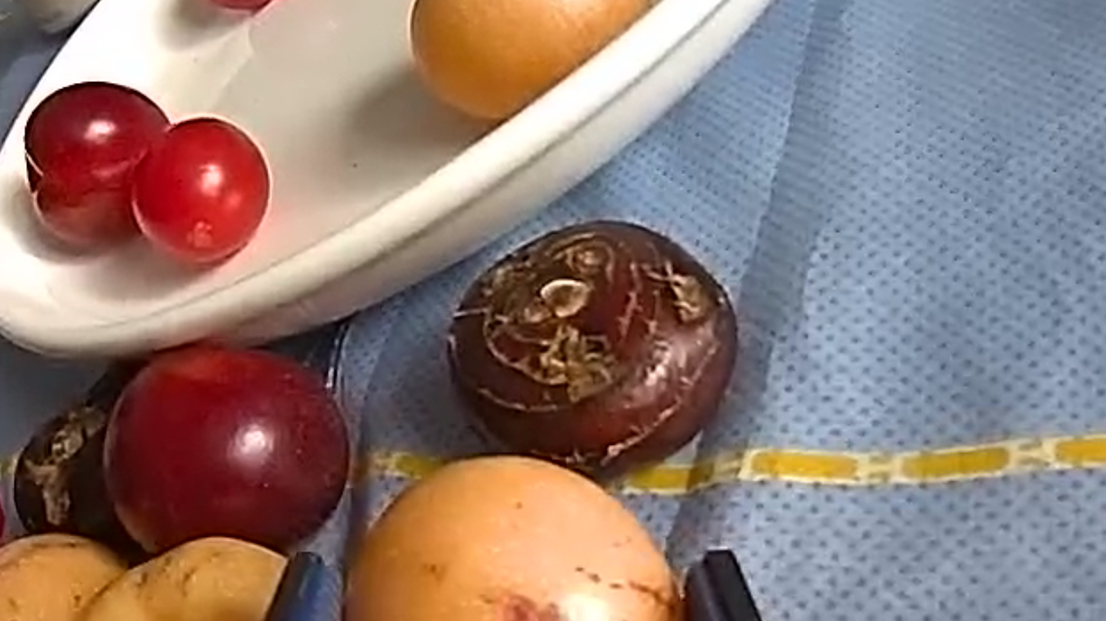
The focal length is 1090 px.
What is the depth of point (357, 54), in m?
0.268
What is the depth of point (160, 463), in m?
0.162
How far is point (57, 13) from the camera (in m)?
0.456
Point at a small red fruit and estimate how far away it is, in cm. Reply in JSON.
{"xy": [203, 176], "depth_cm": 21.7}
